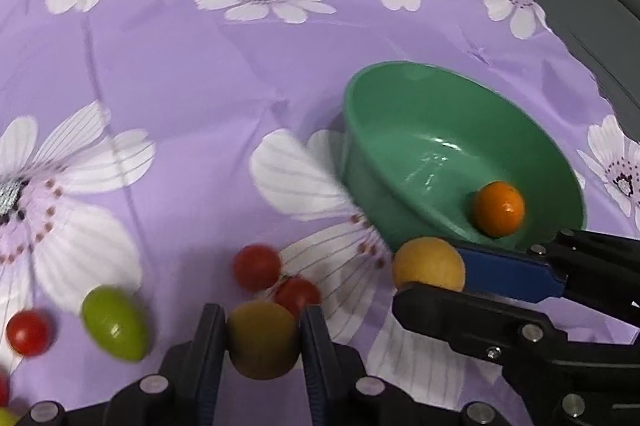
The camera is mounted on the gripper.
1. If the robot picked up the small yellow fruit at (426, 260), which way would it have to carry it in the image to reach the yellow-green fruit at (264, 333), down or up?
[a] down
[b] up
[a]
2. Moving the small yellow fruit at (426, 260) so it sits at the green bowl at (430, 136): farther from the camera, or closer to the camera?
[a] farther
[b] closer
[a]
3. Relative to the yellow-green fruit at (264, 333), tell me if the small yellow fruit at (426, 260) is right or left in the image.
[a] left
[b] right
[b]
4. Which way along the image's horizontal axis does the green bowl at (430, 136) need to go to meet the dark red tomato at (257, 266)? Select left or right.
[a] right
[b] left
[b]
5. Is the dark red tomato at (257, 266) supposed to come closer to the camera or go farther from the camera to get to the green bowl at (430, 136)?
[a] closer
[b] farther
[b]
6. Is the width of the dark red tomato at (257, 266) too great for fingers that open to 1.2 cm?
[a] Yes
[b] No
[a]
7. which way does the dark red tomato at (257, 266) move in the image to get to the green bowl at (430, 136), up or down?
[a] down
[b] up
[b]
